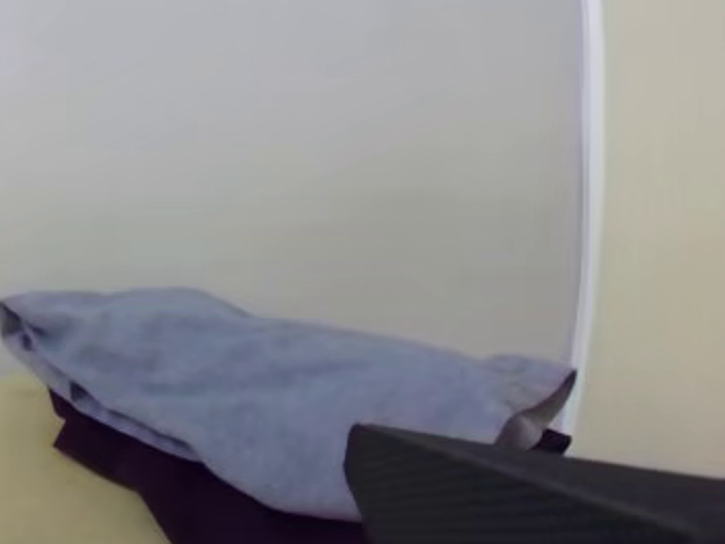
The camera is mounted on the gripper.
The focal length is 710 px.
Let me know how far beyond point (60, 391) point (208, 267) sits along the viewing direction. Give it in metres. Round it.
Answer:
0.26 metres
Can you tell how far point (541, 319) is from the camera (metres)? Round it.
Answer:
0.80 metres
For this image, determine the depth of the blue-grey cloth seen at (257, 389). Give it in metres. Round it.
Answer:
0.35 metres
